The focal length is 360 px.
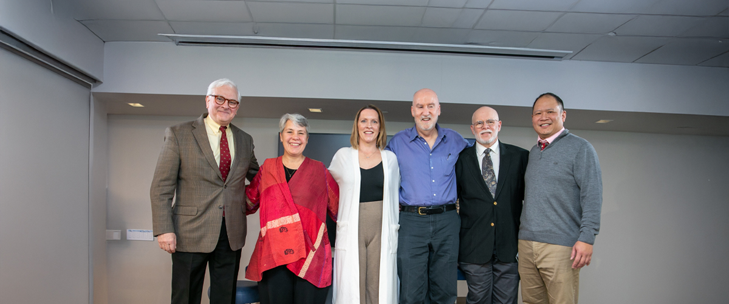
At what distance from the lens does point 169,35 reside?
3105mm

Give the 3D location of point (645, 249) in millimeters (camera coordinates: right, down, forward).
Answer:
(3532, 1226, 4566)

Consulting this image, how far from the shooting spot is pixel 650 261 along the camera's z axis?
4.56 m

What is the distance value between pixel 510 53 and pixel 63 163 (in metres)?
3.99

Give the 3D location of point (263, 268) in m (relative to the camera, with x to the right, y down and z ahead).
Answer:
(-0.57, 0.66, 2.06)

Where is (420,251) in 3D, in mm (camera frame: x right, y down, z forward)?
(343, 613, 2242)

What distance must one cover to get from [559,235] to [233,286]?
199 centimetres

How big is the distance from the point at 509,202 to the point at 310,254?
4.26 feet

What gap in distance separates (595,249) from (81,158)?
18.5ft

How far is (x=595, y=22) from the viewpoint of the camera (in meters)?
2.87

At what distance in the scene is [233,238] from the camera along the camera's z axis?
2.18 meters

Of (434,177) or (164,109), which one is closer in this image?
(434,177)

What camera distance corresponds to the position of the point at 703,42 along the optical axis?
317cm

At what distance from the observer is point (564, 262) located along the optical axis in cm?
214

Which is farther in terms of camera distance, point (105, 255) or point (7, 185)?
point (105, 255)

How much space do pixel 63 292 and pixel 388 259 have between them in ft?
8.99

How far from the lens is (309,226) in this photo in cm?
216

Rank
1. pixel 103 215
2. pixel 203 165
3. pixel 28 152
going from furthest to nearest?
1. pixel 103 215
2. pixel 28 152
3. pixel 203 165

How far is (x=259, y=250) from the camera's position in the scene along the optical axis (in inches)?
84.0

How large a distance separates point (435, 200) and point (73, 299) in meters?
3.16

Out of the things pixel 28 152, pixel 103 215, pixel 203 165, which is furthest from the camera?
pixel 103 215

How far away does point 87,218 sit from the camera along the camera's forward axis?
3.25 meters

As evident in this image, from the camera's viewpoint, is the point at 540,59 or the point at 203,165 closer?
the point at 203,165
